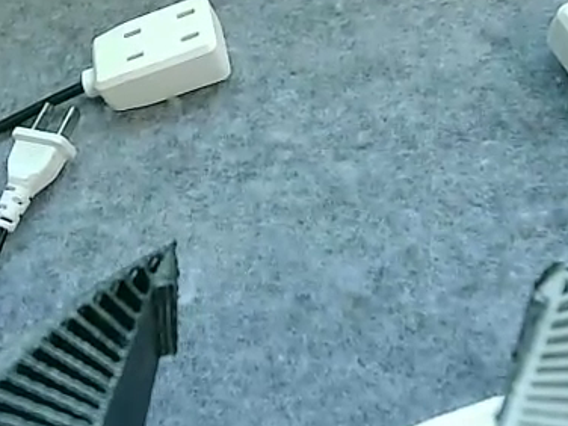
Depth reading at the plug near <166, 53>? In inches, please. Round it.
9
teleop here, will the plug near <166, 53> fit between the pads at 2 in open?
Yes
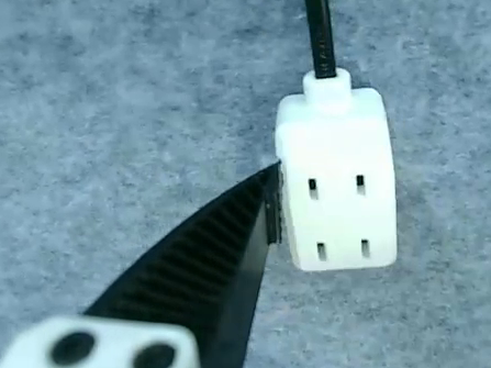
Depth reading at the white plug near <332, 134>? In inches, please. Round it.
5
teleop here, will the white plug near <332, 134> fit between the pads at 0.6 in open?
No
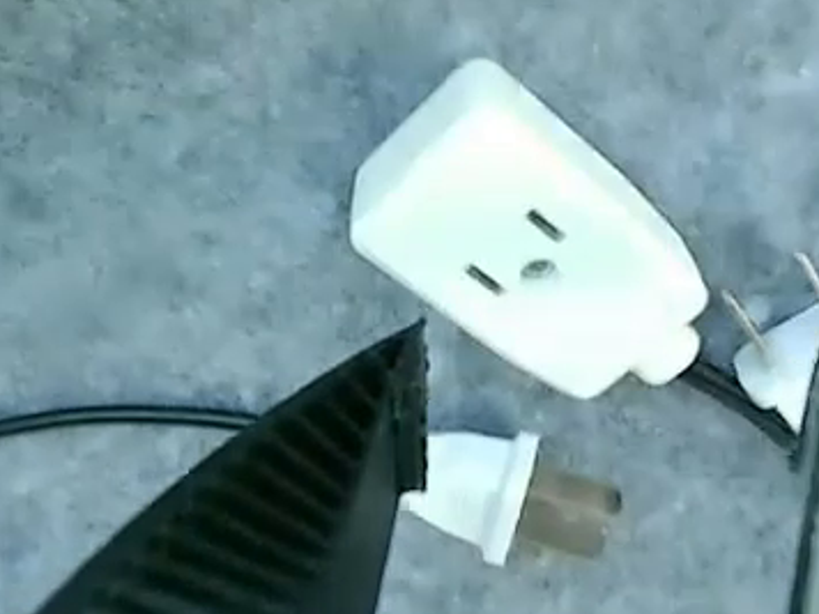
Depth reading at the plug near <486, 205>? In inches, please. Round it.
6
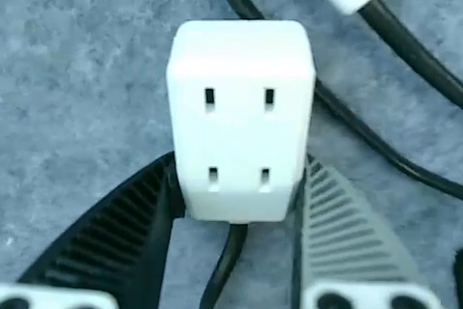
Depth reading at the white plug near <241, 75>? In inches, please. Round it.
3
